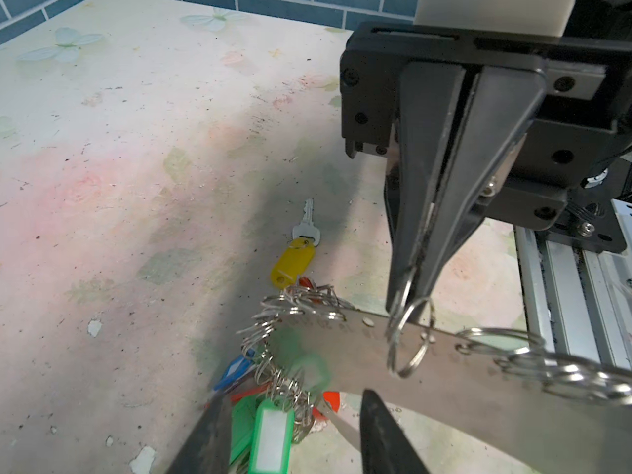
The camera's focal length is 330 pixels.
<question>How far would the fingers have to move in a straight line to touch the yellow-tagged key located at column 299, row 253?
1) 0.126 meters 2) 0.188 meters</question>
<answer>2</answer>
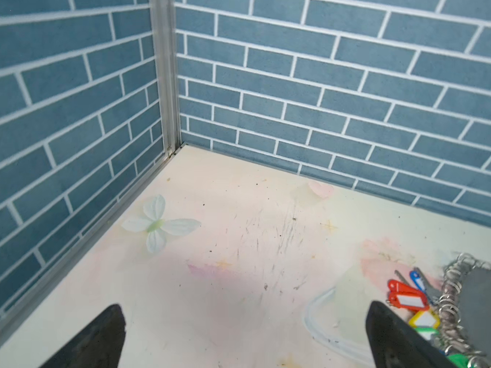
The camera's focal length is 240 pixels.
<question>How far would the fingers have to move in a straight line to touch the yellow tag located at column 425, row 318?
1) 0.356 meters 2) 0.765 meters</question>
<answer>1</answer>
